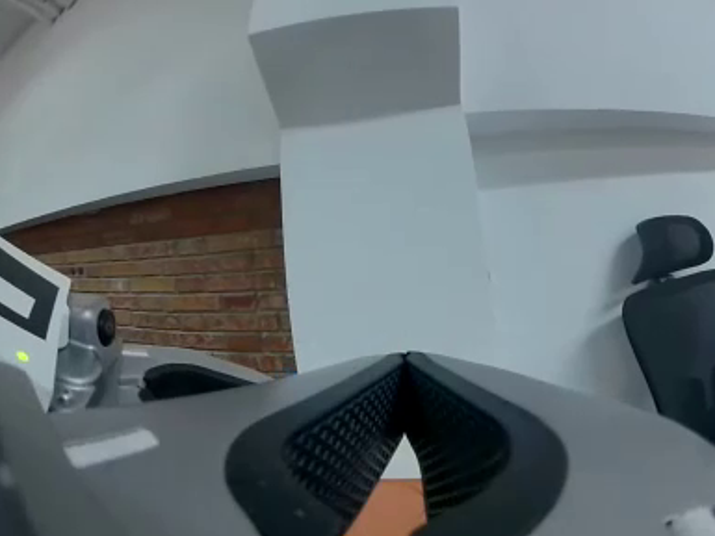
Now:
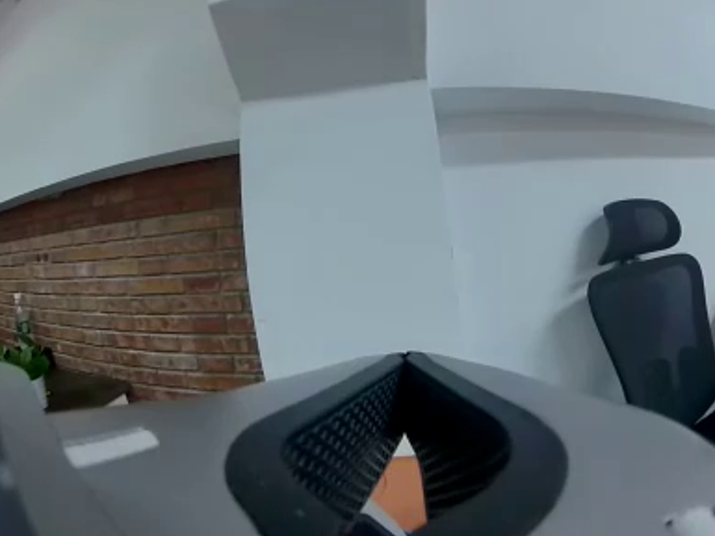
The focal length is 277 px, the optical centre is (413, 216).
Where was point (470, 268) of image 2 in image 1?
[504, 288]
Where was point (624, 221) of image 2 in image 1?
[657, 239]
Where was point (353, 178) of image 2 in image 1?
[392, 203]
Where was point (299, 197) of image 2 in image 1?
[340, 221]
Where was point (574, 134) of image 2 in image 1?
[604, 152]
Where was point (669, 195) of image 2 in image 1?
[700, 210]
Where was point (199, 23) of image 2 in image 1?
[237, 52]
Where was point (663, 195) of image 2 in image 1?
[695, 210]
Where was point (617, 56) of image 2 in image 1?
[644, 72]
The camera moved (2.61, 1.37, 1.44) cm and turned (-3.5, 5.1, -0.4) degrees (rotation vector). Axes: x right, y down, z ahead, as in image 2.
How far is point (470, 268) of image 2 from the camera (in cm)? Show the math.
Same point in image 1: (504, 288)
Lens distortion: small
With the camera's turn undone = (504, 288) rotated by (3.5, -5.1, 0.4) degrees = (476, 269)
Disparity in x = 476 − 470 = 6 px, too small to triangulate
Estimated depth ≈ 73.5 cm
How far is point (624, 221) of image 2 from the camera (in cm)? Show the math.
Same point in image 1: (657, 239)
Lens distortion: too large to triangulate
Estimated depth ≈ 70.6 cm
